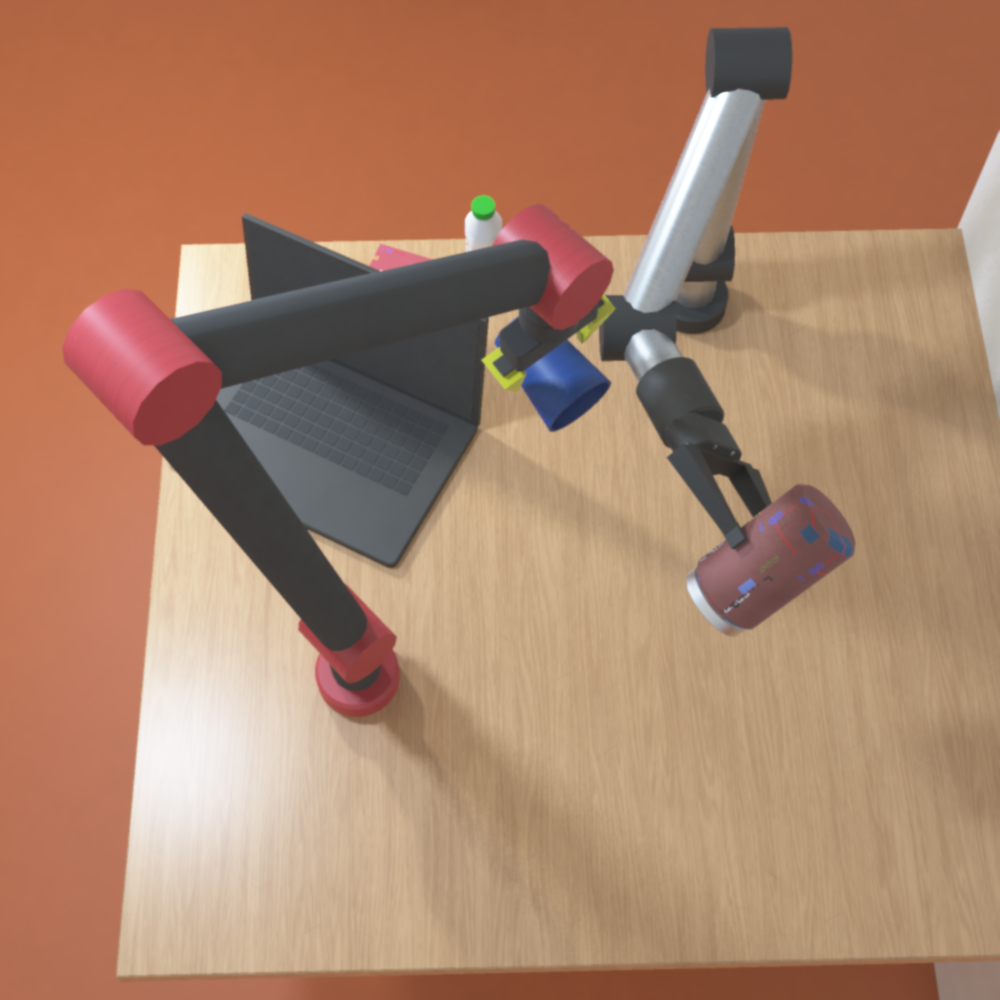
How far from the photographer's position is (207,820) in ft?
5.529

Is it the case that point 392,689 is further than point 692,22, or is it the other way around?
point 692,22

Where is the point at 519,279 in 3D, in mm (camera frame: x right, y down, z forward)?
(16, -178, 1218)

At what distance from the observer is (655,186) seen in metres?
2.918

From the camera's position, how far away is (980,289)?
1.976 metres

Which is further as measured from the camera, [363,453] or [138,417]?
[363,453]

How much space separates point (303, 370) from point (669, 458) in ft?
2.098

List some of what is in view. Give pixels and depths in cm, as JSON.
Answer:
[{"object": "laptop", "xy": [357, 412], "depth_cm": 190.9}]

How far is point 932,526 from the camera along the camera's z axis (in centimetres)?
184.5

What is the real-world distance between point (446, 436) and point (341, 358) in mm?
172

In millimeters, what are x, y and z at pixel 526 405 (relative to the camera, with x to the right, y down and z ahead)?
(34, -121, 1926)

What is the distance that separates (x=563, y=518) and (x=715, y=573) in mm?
427

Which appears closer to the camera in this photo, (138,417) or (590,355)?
(138,417)

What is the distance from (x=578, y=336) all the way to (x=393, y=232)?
56.17 inches

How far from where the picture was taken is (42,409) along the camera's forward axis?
2.699 m

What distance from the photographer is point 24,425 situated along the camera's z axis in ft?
8.806

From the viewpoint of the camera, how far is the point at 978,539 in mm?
1837

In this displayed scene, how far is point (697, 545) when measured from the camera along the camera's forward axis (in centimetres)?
183.5
